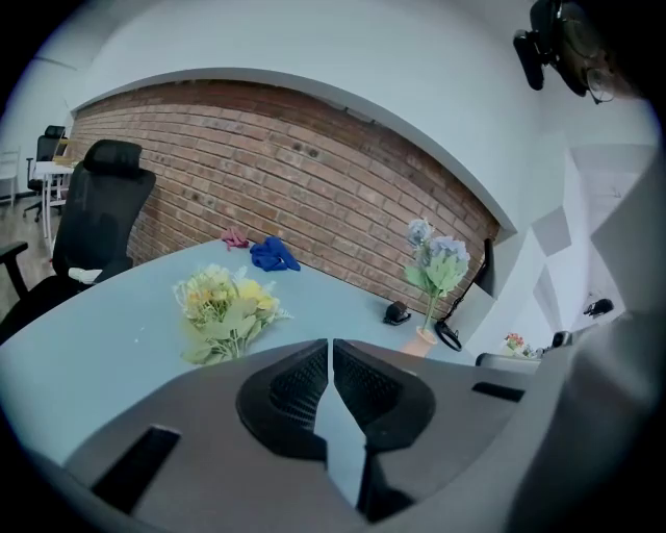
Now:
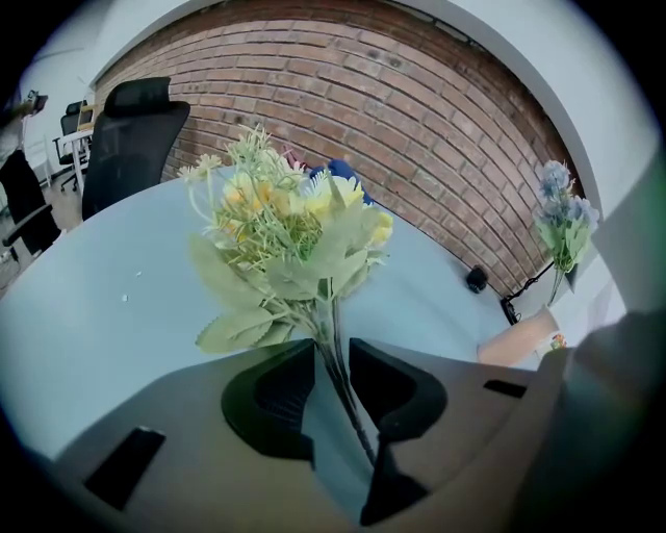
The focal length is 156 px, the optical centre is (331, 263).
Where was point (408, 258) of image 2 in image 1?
[320, 310]
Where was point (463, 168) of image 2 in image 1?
[371, 229]
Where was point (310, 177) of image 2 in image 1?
[250, 253]
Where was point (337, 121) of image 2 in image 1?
[271, 204]
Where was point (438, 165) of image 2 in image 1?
[351, 230]
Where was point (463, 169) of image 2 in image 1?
[371, 229]
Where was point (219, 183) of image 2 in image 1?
[181, 267]
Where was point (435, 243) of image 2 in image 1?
[360, 289]
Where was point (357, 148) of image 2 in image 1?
[287, 225]
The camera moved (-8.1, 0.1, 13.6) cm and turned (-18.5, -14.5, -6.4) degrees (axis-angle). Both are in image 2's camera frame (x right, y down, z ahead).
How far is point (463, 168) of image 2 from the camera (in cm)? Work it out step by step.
Match in image 1: (371, 229)
Lens distortion: too large to triangulate
Depth by eye ≈ 36.8 cm
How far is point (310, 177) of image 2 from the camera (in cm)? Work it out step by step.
Match in image 1: (250, 253)
Lens distortion: too large to triangulate
Depth by eye ≈ 39.6 cm
